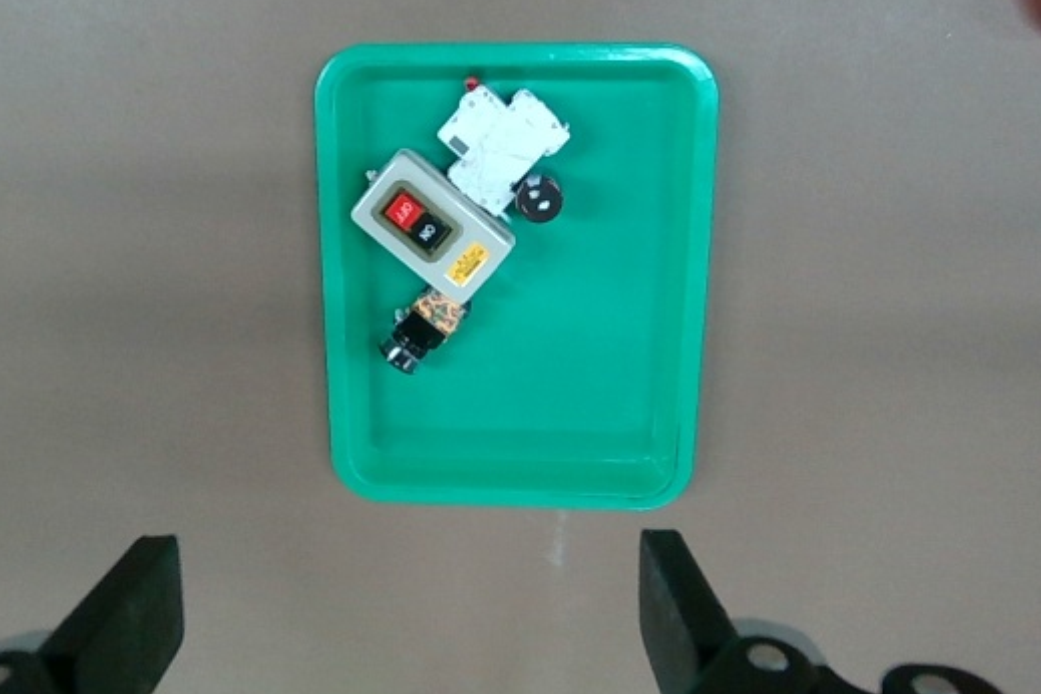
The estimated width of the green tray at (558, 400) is 10.3 in.
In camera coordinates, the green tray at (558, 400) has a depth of 22.9 in.
